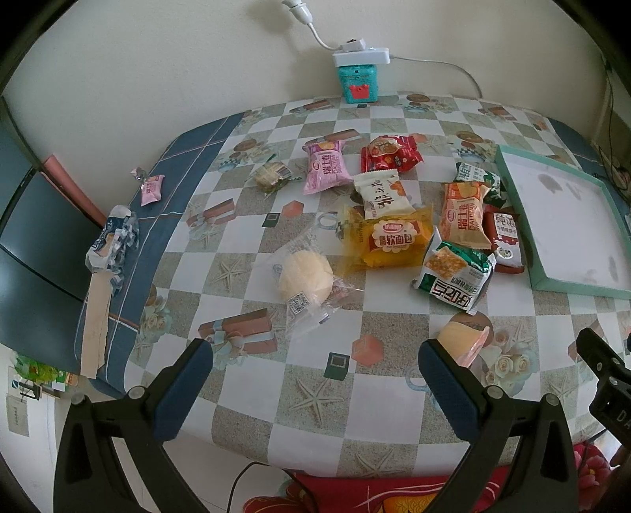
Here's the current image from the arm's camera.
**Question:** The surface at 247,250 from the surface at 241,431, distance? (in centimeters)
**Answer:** Roughly 21.3 centimeters in a straight line.

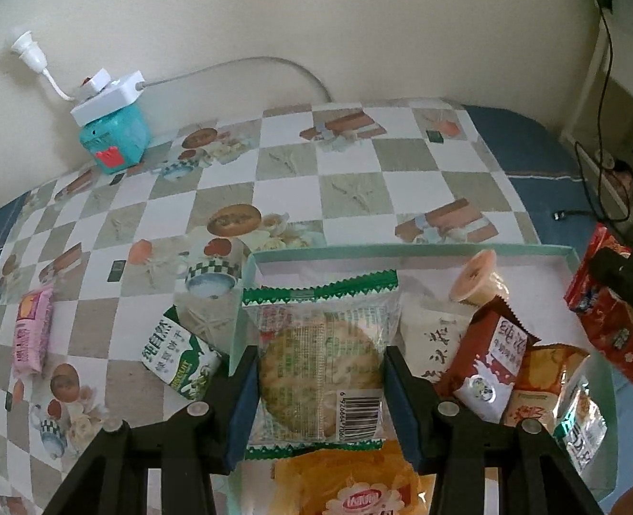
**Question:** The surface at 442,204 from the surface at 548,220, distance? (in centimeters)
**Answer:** Roughly 13.6 centimeters in a straight line.

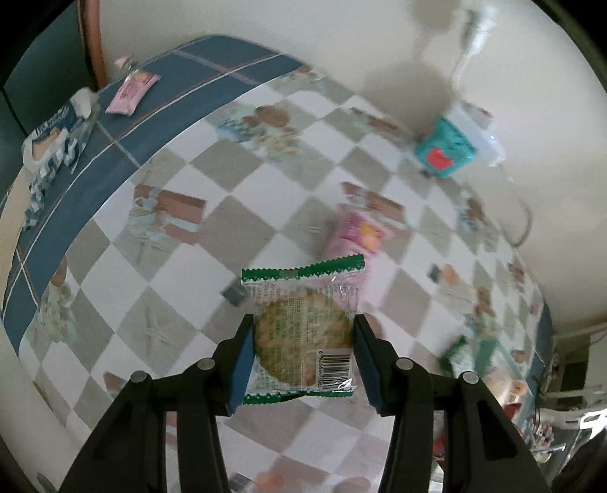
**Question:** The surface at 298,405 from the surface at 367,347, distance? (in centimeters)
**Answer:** Roughly 14.9 centimeters in a straight line.

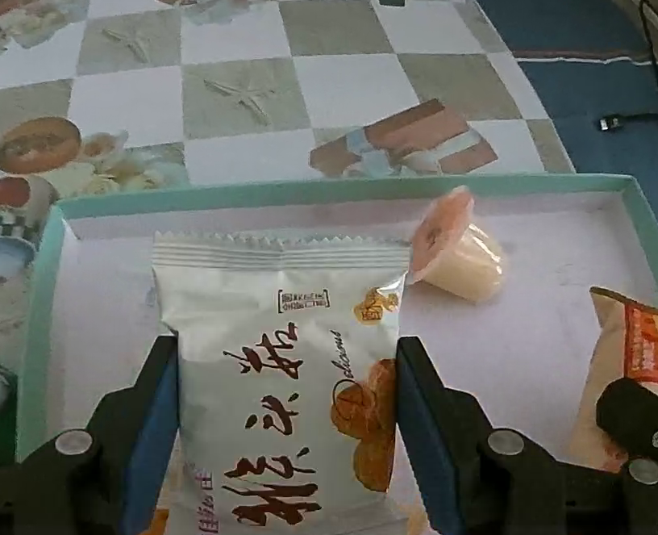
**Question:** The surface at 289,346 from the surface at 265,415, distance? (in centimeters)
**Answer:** Roughly 1.7 centimeters in a straight line.

